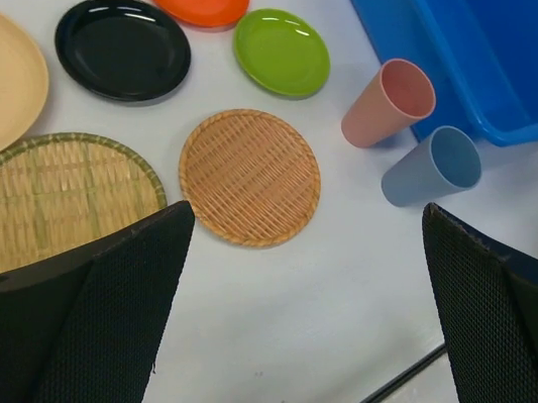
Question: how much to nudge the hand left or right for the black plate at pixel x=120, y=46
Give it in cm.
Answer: My estimate is 24.3 cm to the left.

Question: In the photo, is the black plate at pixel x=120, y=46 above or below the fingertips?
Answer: In the photo, the black plate at pixel x=120, y=46 is above the fingertips.

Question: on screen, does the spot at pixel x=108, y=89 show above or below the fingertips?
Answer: In the photo, the spot at pixel x=108, y=89 is above the fingertips.

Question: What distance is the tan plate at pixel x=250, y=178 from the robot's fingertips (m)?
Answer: That's about 0.354 m.

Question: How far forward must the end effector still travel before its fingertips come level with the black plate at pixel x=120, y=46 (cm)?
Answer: That'd be 33.4 cm.

